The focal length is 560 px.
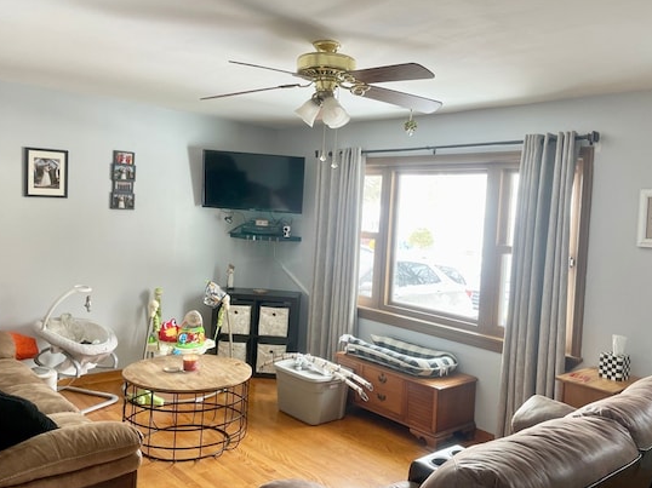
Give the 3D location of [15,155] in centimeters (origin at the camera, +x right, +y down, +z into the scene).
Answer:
(-231, -66, 428)

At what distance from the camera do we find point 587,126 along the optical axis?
3390 mm

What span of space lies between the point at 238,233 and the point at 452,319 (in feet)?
7.38

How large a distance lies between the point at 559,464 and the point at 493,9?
159 cm

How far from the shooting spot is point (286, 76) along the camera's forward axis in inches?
135

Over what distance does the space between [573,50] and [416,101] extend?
2.45 ft

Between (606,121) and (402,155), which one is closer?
(606,121)

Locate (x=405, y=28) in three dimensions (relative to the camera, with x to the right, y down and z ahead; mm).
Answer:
(337, -915, 2365)

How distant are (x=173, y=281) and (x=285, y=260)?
112 centimetres

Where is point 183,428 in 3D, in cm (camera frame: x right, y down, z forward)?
(-96, 125, 389)

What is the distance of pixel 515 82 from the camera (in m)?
3.17

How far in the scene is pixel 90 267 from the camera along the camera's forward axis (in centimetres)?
469

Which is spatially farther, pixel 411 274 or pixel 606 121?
pixel 411 274

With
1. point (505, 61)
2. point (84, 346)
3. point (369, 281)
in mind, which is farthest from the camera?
point (369, 281)

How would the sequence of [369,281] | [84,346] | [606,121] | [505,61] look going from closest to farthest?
1. [505,61]
2. [606,121]
3. [84,346]
4. [369,281]

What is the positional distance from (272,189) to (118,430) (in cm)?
317

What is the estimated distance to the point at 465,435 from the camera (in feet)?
13.0

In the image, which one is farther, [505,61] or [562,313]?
[562,313]

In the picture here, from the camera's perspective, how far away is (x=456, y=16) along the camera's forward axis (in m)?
2.18

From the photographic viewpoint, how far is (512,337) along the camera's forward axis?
11.9ft

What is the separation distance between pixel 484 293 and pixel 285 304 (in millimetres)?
1908

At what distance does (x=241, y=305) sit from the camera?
517 cm

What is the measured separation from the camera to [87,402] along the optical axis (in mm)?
4315
